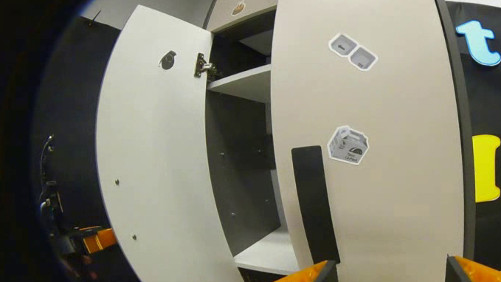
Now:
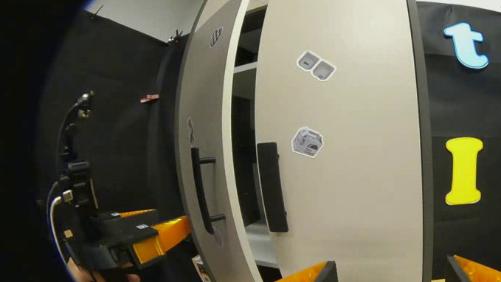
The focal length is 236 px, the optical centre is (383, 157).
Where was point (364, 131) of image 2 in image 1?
[405, 128]
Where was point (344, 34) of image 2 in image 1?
[376, 30]
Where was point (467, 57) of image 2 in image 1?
[480, 54]
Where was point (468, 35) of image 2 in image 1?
[480, 32]
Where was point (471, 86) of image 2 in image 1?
[485, 83]
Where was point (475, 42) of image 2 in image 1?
[487, 39]
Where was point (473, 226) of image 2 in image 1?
[494, 223]
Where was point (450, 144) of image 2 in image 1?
[472, 141]
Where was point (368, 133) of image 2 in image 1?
[409, 130]
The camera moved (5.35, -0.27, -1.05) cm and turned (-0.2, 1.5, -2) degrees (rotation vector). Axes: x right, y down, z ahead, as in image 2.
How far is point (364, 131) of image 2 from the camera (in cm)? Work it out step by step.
Same point in image 1: (405, 128)
Lens distortion: small
Corrected for the turn = (405, 128) rotated by (0.2, -1.5, 2) degrees = (400, 128)
Disparity in x = 400 − 364 = 36 px
Pixels from centre = 400 − 383 = 17 px
Depth = (focal length × move right − pixels from centre × move ahead) / disparity = (236 × 5.35 − 17 × (-1.05)) / 36 = (1262.6 − (-17.85)) / 36 = 1280.45 / 36 = 35.6 cm
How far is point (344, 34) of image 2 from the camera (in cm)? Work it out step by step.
Same point in image 1: (376, 30)
Lens distortion: too large to triangulate
Depth by eye ≈ 34.6 cm
